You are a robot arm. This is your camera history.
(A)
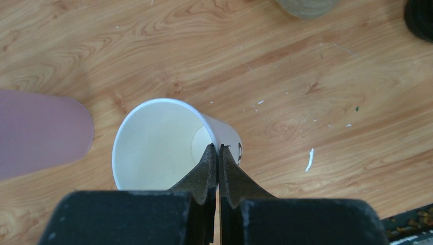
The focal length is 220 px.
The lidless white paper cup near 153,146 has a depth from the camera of 7.3 inches.
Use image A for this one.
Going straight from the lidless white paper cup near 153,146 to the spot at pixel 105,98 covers 7.8 inches.
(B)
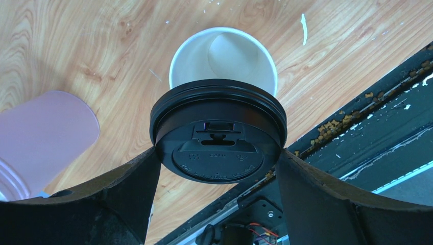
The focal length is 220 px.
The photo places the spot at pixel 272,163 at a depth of 5.5 inches.
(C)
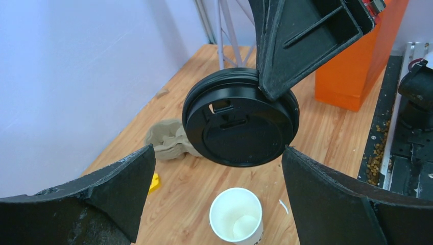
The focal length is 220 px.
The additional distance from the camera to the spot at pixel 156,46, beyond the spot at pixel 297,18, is 26.2 inches.
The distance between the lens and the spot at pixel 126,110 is 30.4 inches.
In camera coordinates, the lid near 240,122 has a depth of 6.0 inches.
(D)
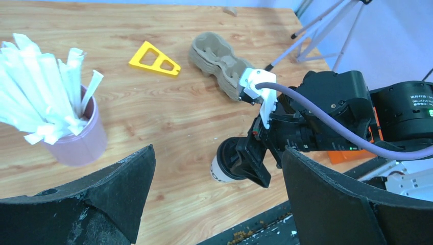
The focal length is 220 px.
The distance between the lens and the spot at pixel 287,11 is 37.8 inches.
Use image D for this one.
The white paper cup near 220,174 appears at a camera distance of 18.1 inches.
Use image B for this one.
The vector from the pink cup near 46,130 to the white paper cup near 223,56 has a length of 9.5 inches.
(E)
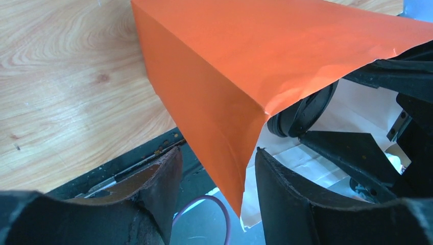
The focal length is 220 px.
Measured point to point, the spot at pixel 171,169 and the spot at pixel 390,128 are 9.0 inches apart.
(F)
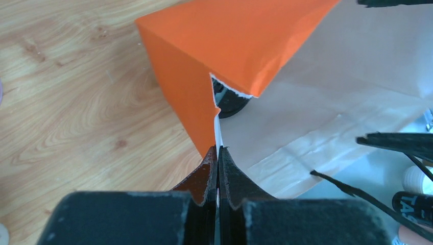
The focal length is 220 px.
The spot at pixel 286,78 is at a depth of 11.4 inches.
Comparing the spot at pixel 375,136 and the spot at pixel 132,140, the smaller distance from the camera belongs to the spot at pixel 375,136.
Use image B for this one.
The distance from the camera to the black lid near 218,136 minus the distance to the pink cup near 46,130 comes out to -6.0 inches.
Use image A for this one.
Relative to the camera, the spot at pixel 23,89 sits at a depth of 13.6 inches.
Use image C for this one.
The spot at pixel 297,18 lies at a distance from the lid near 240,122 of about 3.1 inches.
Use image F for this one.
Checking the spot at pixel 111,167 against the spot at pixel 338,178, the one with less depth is the spot at pixel 111,167.
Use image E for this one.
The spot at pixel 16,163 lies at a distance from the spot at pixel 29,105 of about 3.1 inches.
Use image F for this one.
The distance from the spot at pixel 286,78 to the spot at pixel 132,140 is 9.8 inches.
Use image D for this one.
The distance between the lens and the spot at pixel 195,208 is 19.2 inches.
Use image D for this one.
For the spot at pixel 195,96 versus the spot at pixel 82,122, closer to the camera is the spot at pixel 82,122.
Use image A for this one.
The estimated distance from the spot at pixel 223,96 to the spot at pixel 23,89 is 12.5 inches.
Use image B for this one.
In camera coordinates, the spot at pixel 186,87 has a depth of 4.4 inches.
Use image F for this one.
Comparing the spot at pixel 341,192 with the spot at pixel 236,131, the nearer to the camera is the spot at pixel 236,131.
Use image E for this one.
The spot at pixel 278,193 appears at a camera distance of 3.4 inches.
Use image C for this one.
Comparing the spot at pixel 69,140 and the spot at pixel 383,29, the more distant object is the spot at pixel 69,140.
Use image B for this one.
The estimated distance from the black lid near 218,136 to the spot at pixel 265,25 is 7.4 inches.
